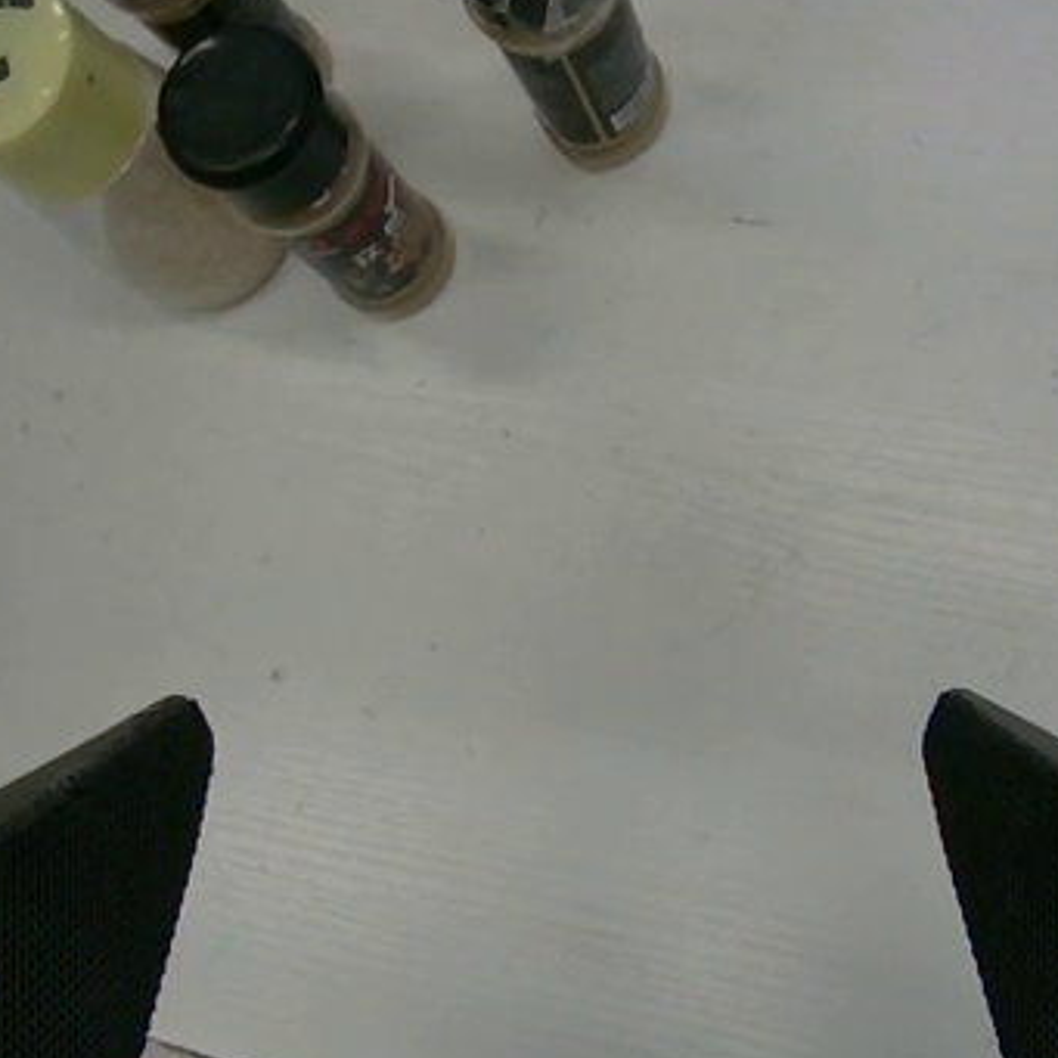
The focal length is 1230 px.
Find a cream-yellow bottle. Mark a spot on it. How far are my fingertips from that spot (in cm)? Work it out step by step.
Where the fingertips would meet: at (569, 694), depth ≈ 14.9 cm
Cream-yellow bottle: at (29, 91), depth ≈ 28.7 cm
Ahead = object depth − fingertip depth = 28.7 − 14.9 = 13.8 cm
Right of the fingertips ≈ -12.9 cm
Down from the fingertips ≈ -12.6 cm
Straight-line distance = √(ahead² + right² + down²) = √(13.8² + (-12.9)² + (-12.6)²) = 22.7 cm
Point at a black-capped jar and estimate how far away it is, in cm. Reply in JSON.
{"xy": [249, 116], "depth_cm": 27.3}
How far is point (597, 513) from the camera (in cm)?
35.2
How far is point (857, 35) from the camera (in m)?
0.352
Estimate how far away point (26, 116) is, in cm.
28.6
